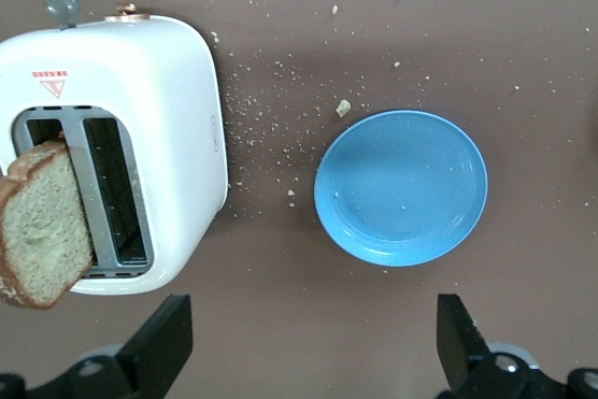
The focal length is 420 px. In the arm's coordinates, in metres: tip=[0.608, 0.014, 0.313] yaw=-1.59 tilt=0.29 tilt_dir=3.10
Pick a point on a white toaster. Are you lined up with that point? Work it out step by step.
White toaster: pixel (113, 168)
Spot straight below the gripper: (333, 96)
Offset right in the image ≈ -0.175 m
Offset up in the image ≈ -0.017 m
Image right, in the arm's axes = (cos(yaw), sin(yaw)) = (cos(-1.59), sin(-1.59)) = (-0.019, -1.000)
Image up, in the arm's axes = (-sin(yaw), cos(yaw)) = (1.000, -0.019)
Move = offset right · image right + offset up · image up = -0.175 · (-0.019, -1.000) + (-0.017) · (1.000, -0.019) = (-0.014, 0.175) m
Target = tip + move = (0.608, 0.014) + (-0.014, 0.175) = (0.594, 0.189) m
Distance to move = √((-0.014)² + 0.175²) = 0.176 m
Lined up (within 0.02 m)? 0.176 ≥ 0.02, so no
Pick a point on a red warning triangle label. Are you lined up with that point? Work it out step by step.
Red warning triangle label: pixel (51, 86)
Spot straight below the gripper: (333, 96)
Offset right in the image ≈ -0.193 m
Offset up in the image ≈ 0.055 m
Image right, in the arm's axes = (cos(yaw), sin(yaw)) = (cos(-1.59), sin(-1.59)) = (-0.019, -1.000)
Image up, in the arm's axes = (-sin(yaw), cos(yaw)) = (1.000, -0.019)
Move = offset right · image right + offset up · image up = -0.193 · (-0.019, -1.000) + 0.055 · (1.000, -0.019) = (0.059, 0.192) m
Target = tip + move = (0.608, 0.014) + (0.059, 0.192) = (0.667, 0.206) m
Distance to move = √(0.059² + 0.192²) = 0.201 m
Lined up (within 0.02 m)? 0.201 ≥ 0.02, so no
